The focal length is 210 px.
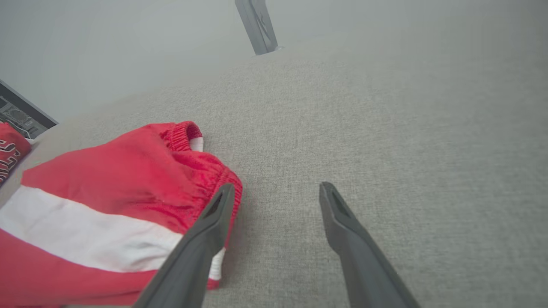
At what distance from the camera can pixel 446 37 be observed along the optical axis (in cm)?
21.2

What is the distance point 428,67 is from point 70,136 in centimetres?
53.8

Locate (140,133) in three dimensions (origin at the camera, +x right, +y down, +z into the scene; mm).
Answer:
(-88, -14, 138)

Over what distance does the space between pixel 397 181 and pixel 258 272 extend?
0.096 m

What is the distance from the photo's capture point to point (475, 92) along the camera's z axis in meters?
0.151

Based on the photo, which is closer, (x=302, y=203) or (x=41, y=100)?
(x=302, y=203)

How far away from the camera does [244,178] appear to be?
6.40 inches

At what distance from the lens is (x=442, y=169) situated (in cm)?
12.1

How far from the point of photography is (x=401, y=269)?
9.9cm

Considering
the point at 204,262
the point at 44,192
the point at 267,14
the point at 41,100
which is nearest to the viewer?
the point at 204,262

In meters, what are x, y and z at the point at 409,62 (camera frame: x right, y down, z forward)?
(0.130, -0.088, 0.199)

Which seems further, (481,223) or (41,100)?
(41,100)

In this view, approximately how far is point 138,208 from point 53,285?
0.231 feet

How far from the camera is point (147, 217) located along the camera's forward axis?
0.385ft

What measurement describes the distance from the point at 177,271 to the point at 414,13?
68.8 centimetres

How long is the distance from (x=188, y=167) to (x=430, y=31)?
28.7 cm

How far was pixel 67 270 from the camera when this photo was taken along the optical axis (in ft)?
0.393

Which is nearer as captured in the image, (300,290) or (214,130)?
(300,290)

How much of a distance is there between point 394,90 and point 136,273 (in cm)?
22.5

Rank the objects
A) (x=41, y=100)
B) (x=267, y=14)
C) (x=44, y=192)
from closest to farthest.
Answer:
(x=44, y=192) < (x=267, y=14) < (x=41, y=100)

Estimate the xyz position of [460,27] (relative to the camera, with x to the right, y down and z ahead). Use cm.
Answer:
(20.3, -13.8, 21.9)

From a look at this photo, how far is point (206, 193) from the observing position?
0.385ft

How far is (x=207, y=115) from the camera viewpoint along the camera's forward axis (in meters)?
0.240
